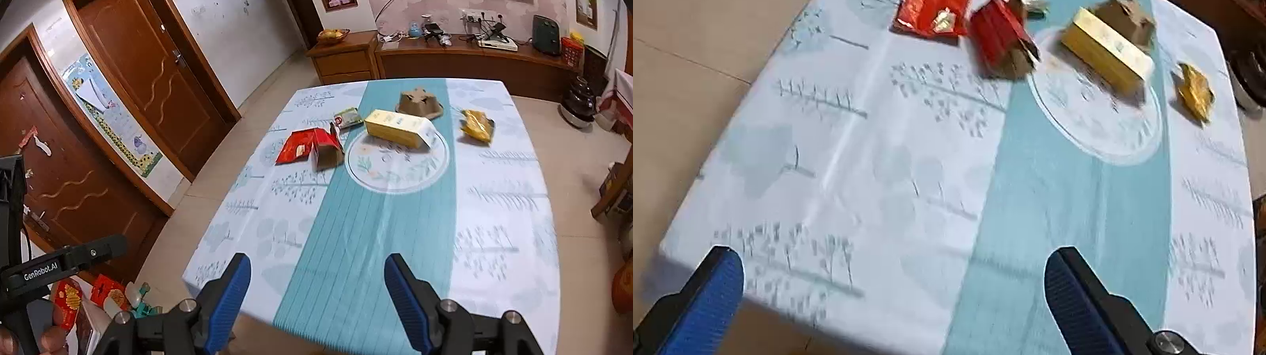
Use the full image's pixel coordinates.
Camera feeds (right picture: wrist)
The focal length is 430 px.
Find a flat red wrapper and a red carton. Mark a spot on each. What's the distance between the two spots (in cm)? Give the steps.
Flat red wrapper: at (933, 7), depth ~ 48.1 cm
Red carton: at (999, 33), depth ~ 43.6 cm
Offset in the image plane ~ 7.7 cm
Depth offset = 48.1 - 43.6 = 4.5 cm
Straight-line distance = sqrt(offset in the image plane**2 + depth offset**2) = sqrt(7.7**2 + 4.5**2) = 8.9 cm
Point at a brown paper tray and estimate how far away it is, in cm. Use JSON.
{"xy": [1127, 15], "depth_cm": 50.8}
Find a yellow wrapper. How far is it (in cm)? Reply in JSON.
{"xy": [1193, 89], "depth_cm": 48.1}
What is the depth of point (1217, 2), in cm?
150.3
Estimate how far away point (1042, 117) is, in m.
0.438
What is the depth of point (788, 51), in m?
0.426
